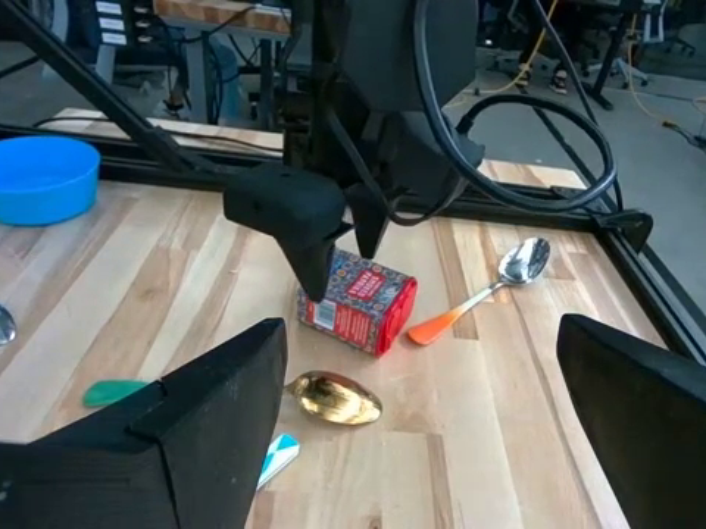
[request] What's the as-the-crow-flies distance from the spot at pixel column 642, row 390 to the spot at pixel column 599, row 412, in centimetres?
[reply] They're about 1.5 cm apart.
[request] Distance of the spot at pixel column 642, row 390 from the lens, in centimetres?
[reply] That's 7.5 cm.
[request] Camera-to-spot at pixel column 564, row 193 range, in centimetres?
[reply] Roughly 62.8 cm from the viewpoint.
[request] So how far away from us is the spot at pixel column 77, row 274 in this picture, in centimetres?
[reply] The camera is 43.6 cm from the spot at pixel column 77, row 274.
